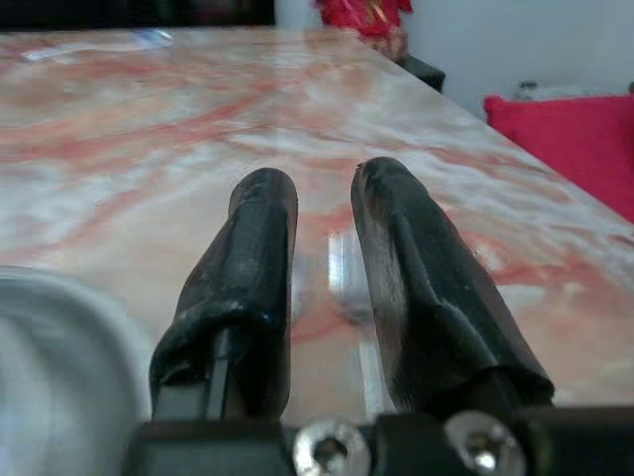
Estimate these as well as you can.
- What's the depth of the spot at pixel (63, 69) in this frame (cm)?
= 57.9
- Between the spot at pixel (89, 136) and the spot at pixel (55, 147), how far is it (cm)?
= 3.2
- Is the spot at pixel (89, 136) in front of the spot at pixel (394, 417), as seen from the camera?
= no
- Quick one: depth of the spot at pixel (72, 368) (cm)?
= 12.8
